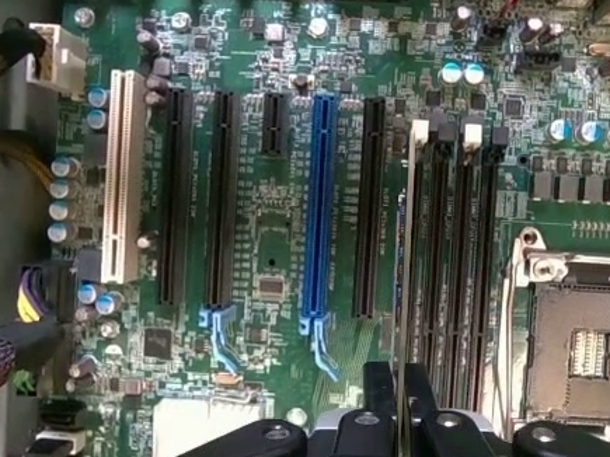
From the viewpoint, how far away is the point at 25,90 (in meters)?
0.23

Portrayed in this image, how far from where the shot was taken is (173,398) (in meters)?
0.24

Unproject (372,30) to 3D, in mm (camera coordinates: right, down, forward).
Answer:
(28, -84, 230)

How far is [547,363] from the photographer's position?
0.732 feet

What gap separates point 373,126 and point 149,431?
162 millimetres

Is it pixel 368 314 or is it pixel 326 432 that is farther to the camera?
pixel 368 314

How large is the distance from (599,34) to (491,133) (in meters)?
0.07

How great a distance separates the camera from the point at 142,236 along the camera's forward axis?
236 mm

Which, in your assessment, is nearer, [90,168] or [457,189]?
[457,189]

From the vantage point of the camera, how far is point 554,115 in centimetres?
22.2

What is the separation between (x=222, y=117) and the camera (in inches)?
8.90

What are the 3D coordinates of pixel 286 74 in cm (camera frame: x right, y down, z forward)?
(-0.7, -6.5, 23.4)

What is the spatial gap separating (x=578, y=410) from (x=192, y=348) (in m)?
0.17

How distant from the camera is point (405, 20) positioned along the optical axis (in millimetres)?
228

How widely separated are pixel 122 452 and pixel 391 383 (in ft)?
0.53

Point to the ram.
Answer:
(405,288)

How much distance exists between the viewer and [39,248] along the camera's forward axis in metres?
0.24
